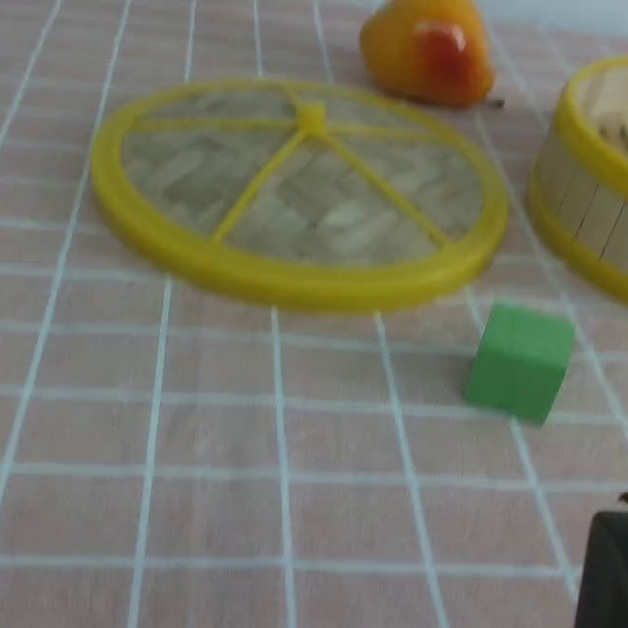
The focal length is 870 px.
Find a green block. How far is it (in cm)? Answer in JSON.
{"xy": [526, 344], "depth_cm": 34.4}
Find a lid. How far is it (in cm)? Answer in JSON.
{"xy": [291, 190], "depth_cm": 41.9}
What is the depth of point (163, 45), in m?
0.598
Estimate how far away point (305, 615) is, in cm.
27.3
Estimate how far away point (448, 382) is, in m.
0.370
